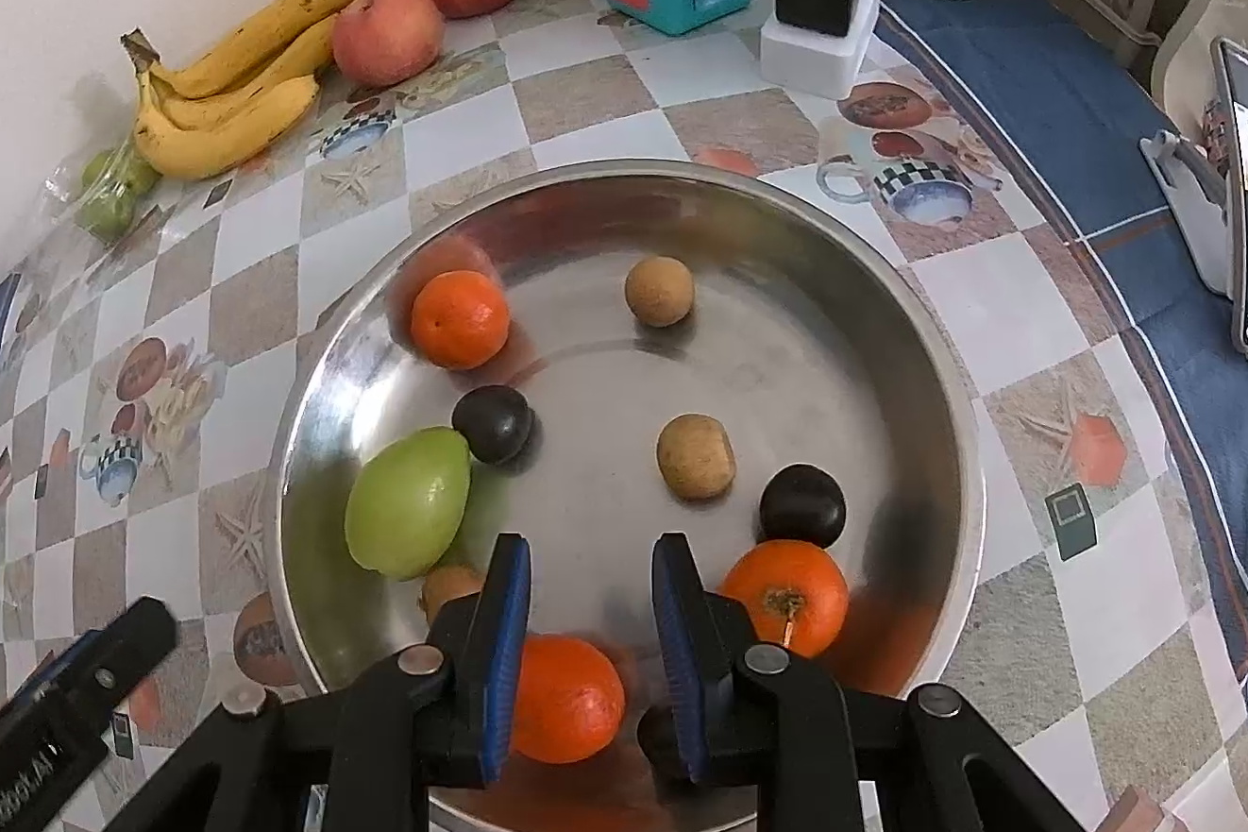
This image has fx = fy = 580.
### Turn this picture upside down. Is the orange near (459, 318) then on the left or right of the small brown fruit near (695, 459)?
right

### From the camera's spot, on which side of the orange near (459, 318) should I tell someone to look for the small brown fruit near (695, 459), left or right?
right

